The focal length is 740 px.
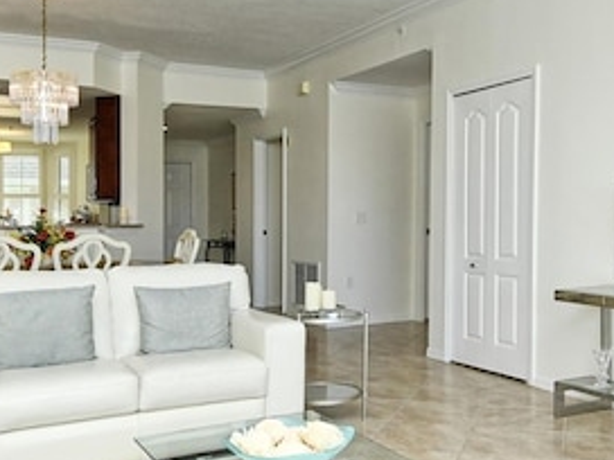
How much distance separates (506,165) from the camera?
503cm

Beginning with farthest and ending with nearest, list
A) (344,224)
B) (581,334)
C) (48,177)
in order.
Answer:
(48,177), (344,224), (581,334)

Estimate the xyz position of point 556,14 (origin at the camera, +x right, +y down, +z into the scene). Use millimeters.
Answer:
(1556, -1342, 4574)

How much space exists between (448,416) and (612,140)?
6.03 feet

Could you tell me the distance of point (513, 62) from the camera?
4916 mm

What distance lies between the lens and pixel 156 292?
3.74 m

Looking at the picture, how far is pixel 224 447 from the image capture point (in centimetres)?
243

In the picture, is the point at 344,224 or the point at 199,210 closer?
the point at 344,224

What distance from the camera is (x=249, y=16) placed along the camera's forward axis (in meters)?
6.19

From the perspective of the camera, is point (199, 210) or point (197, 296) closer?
point (197, 296)

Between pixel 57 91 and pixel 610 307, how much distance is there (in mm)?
4366

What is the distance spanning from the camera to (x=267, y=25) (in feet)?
21.3

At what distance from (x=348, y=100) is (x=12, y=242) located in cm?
379

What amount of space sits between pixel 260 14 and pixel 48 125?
191 centimetres

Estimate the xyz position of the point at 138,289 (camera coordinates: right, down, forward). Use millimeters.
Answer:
(-837, 300, 3754)

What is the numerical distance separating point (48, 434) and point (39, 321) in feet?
1.81

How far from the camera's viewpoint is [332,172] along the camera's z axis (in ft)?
24.1

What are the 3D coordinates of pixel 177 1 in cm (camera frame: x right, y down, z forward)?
(-98, -175, 573)

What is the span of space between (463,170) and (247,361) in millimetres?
2635

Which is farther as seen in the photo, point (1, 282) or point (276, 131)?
point (276, 131)

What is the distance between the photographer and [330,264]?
24.2 ft

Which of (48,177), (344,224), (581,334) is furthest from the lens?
(48,177)

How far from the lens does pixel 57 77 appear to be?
19.4 ft
